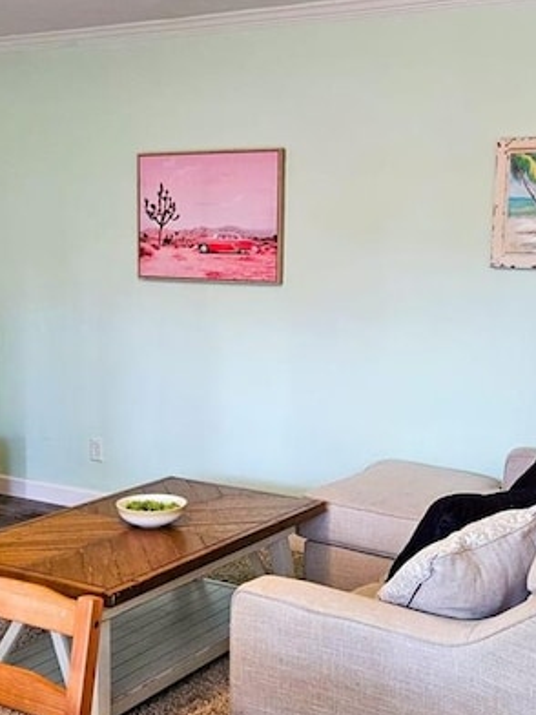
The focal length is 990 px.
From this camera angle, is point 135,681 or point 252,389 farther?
point 252,389

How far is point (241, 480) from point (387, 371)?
38.1 inches

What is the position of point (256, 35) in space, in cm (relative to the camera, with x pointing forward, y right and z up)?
(460, -6, 148)

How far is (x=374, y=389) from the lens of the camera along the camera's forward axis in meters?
4.45

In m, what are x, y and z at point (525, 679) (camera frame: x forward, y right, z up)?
(1.92, 0.51, -0.63)

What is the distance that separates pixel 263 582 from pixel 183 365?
9.11ft

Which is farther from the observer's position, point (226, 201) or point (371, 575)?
point (226, 201)

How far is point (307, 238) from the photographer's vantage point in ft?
15.0

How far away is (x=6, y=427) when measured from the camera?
18.5 ft

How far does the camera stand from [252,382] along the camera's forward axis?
15.7ft

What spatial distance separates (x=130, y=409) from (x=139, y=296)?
23.6 inches

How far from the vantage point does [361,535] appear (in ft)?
11.7

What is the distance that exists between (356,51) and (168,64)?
1.00 m

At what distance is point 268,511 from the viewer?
11.5 ft

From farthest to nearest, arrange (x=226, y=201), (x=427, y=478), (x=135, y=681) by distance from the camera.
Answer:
(x=226, y=201) > (x=427, y=478) > (x=135, y=681)

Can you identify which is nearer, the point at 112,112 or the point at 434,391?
the point at 434,391

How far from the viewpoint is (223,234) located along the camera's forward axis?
15.7 feet

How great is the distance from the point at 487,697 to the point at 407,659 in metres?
0.18

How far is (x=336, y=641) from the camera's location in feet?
7.00

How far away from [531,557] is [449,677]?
0.38 meters

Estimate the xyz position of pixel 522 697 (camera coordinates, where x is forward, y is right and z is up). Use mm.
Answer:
(1926, 500, -670)

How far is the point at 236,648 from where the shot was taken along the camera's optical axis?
2.29 m

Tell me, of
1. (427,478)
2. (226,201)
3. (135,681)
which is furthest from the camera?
(226,201)
